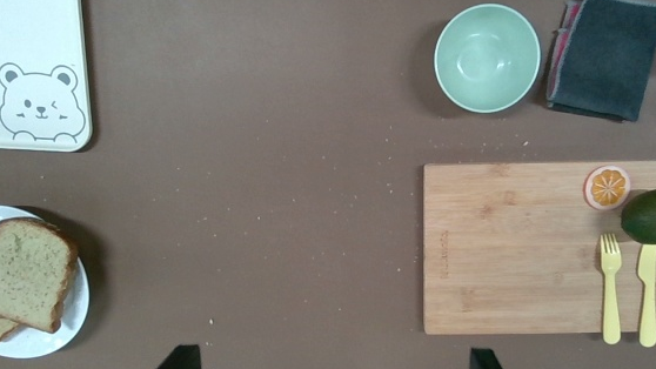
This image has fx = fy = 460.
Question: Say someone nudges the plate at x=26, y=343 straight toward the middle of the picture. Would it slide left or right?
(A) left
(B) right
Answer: B

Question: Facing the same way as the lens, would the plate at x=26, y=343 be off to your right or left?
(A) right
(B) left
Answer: B

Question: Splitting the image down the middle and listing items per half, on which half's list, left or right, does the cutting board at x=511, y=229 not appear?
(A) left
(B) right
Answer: A

